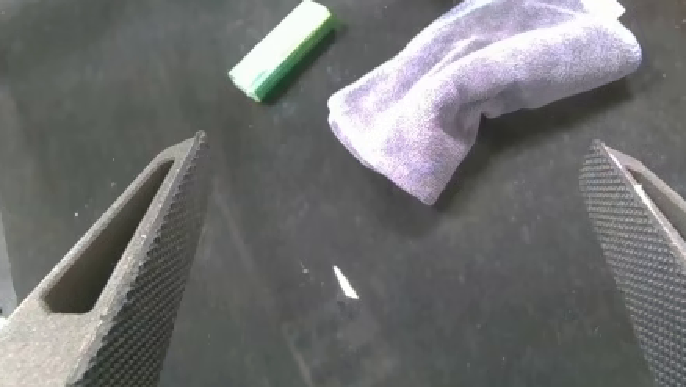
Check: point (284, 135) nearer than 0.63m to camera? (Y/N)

Y

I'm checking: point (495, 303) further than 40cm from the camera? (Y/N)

N

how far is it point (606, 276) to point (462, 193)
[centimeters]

8.5cm

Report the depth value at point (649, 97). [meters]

0.281m

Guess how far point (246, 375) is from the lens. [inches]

10.9in

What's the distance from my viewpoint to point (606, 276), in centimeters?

24.7cm

